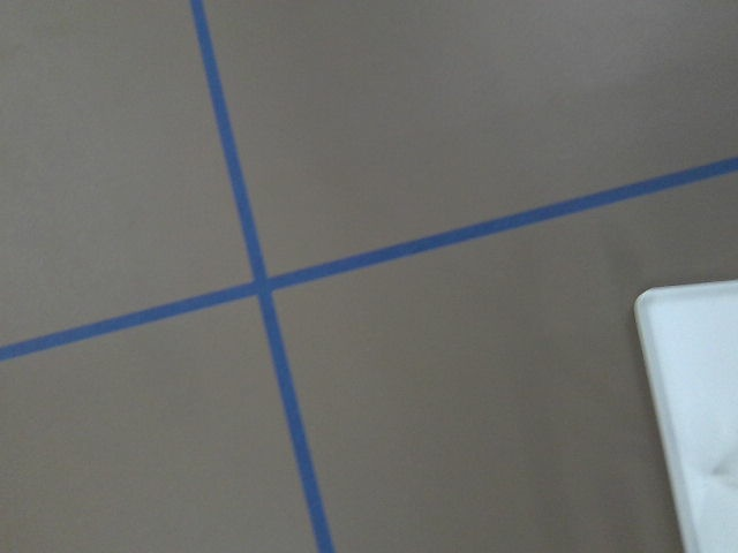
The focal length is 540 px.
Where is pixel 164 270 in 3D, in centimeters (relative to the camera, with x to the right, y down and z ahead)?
(-14.6, -0.7, 38.2)

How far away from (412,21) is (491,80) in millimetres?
78

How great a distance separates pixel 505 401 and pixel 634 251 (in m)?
0.13

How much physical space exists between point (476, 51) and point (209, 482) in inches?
14.05

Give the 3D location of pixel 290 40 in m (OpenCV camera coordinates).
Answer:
(-0.061, -0.184, 0.412)

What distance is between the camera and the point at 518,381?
0.35m

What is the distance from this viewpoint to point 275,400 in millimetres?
357

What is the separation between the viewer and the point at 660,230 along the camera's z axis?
0.36m

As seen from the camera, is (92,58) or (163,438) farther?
(92,58)

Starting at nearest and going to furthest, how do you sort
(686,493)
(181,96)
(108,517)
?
(686,493) < (108,517) < (181,96)

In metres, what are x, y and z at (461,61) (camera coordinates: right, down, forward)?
(0.068, -0.162, 0.397)

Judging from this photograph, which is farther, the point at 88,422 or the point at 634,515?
the point at 88,422

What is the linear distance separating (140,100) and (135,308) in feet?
0.53

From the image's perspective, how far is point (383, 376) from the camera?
35.5 cm

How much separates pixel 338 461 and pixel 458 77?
0.28 m

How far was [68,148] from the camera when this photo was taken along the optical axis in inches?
16.03

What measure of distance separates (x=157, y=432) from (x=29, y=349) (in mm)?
113

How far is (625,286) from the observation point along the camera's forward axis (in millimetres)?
354

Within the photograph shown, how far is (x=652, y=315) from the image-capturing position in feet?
1.14

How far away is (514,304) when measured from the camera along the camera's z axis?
0.36m

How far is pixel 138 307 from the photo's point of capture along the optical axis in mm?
378

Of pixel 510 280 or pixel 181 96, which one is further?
pixel 181 96

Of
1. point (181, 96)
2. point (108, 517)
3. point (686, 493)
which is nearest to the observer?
point (686, 493)
